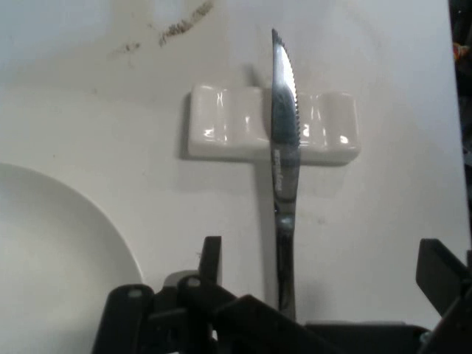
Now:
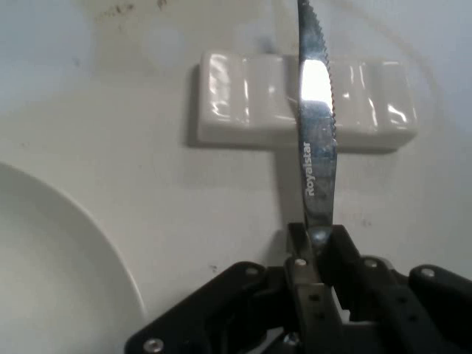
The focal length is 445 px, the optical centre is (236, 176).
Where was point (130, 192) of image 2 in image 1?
[136, 194]
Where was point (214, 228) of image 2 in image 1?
[201, 223]
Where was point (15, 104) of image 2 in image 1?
[46, 124]
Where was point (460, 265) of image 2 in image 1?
[395, 255]
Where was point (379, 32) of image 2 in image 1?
[338, 66]
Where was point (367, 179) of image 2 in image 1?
[324, 186]
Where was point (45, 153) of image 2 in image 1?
[69, 162]
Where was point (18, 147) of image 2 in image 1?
[48, 158]
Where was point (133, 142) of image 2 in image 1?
[138, 155]
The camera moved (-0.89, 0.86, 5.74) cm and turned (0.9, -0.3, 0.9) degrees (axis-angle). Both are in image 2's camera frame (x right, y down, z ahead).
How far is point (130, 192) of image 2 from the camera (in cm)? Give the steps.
Match in image 1: (136, 194)
Lens distortion: small
With the camera's turn undone = (136, 194) rotated by (-0.9, 0.3, -0.9) degrees = (139, 203)
Shift in y = 203 - 192 = 11 px
Pixels from centre = 203 - 176 = 27 px
Depth = (focal length · move down - pixels from centre · move ahead) / shift = (445 · 0.86 - 27 · 5.74) / 11 = (382.7 - 154.98) / 11 = 227.72 / 11 = 20.7 cm
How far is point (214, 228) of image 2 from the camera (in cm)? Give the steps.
Match in image 1: (201, 223)
Lens distortion: small
With the camera's turn undone = (201, 223) rotated by (-0.9, 0.3, -0.9) degrees = (204, 231)
Shift in x = 204 - 214 = -10 px
Pixels from centre = 204 - 236 = -32 px
Depth = (focal length · move right - pixels from centre · move ahead) / shift = (445 · (-0.89) - (-32) · 5.74) / (-10) = (-396.05 - (-183.68)) / (-10) = -212.37 / (-10) = 21.2 cm
